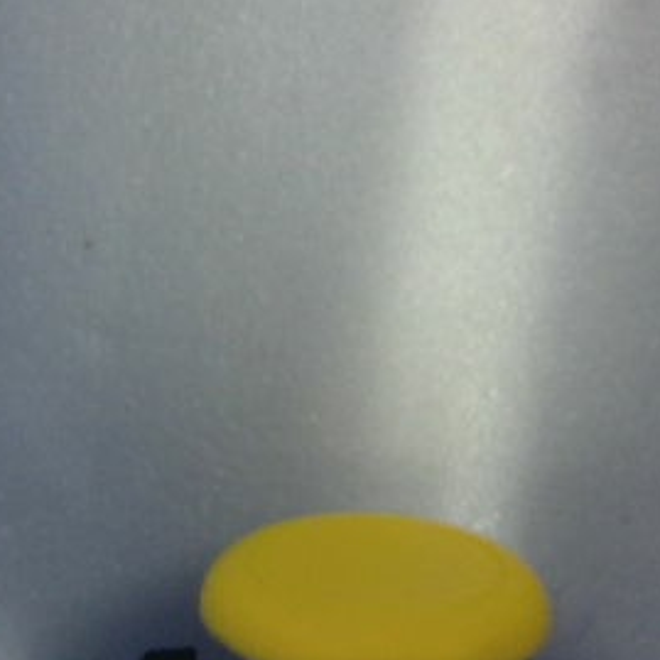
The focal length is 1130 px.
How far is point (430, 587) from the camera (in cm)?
16.2
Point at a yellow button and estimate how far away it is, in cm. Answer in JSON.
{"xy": [376, 614], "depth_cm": 15.2}
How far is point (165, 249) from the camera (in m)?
0.172
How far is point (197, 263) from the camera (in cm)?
17.2
